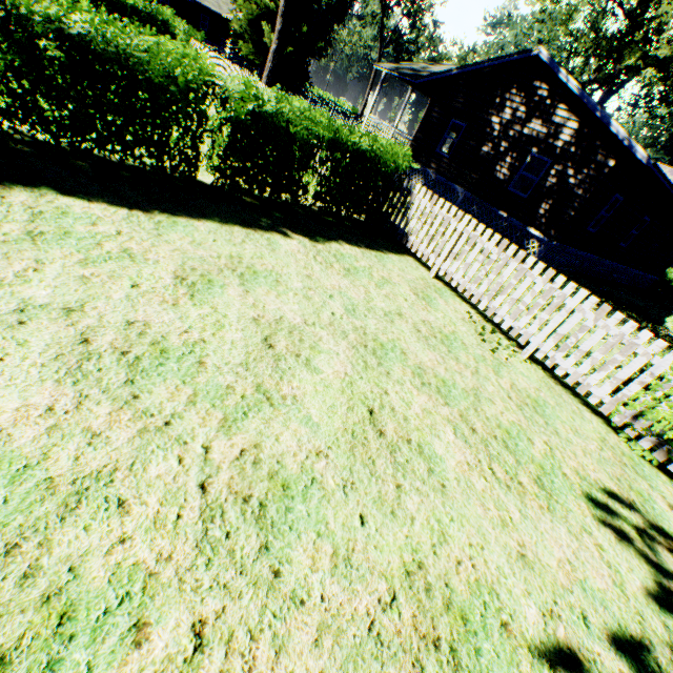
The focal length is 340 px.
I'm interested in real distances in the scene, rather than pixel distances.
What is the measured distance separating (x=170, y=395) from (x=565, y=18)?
157 ft

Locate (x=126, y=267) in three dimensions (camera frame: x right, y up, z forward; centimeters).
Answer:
(-219, 72, 351)

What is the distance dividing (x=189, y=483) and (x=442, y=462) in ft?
7.11

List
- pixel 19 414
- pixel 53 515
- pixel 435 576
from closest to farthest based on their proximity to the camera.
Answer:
pixel 53 515, pixel 19 414, pixel 435 576

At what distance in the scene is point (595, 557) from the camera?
296 centimetres

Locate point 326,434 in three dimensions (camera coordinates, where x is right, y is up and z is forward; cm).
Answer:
(-8, -83, 284)

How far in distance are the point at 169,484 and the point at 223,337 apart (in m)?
1.51

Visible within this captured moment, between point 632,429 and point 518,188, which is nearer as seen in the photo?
point 632,429

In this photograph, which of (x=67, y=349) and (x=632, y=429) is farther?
(x=632, y=429)

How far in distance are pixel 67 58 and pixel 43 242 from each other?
260cm

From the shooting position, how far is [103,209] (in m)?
4.20

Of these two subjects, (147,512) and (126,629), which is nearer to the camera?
(126,629)

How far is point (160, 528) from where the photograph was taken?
6.15 ft

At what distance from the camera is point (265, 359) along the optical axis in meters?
3.26

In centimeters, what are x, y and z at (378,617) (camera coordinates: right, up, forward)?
(24, -163, 195)

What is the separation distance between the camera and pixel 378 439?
303 centimetres

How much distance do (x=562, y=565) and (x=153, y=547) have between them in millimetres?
3075

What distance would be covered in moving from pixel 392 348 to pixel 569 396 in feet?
10.6

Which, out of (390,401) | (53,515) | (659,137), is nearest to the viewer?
(53,515)

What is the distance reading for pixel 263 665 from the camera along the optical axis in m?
1.61

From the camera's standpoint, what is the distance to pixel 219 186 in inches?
241

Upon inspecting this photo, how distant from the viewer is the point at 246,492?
2209 millimetres

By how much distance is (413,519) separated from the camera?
100.0 inches
